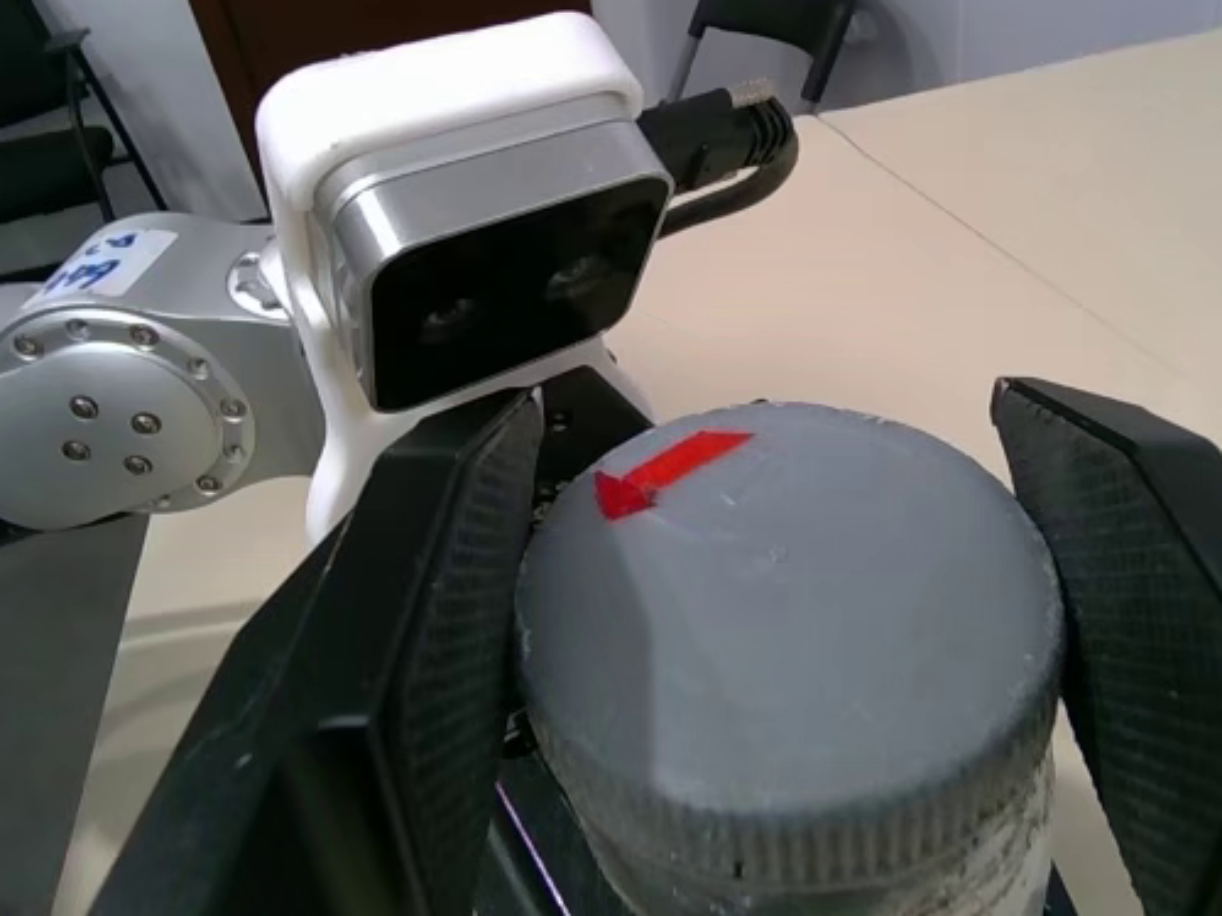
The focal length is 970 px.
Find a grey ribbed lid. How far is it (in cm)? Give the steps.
Position in the image: (784, 603)
Endpoints: (522, 645), (1059, 645)
Size in pixels = 1059 - 522 = 537 px
Physical size ≈ 4.3 cm
Depth = focal length × physical size / size in pixels = 970 × 4.3 / 537 = 7.8 cm
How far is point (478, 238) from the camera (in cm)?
10.7
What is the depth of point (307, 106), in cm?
10.9
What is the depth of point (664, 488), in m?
0.089
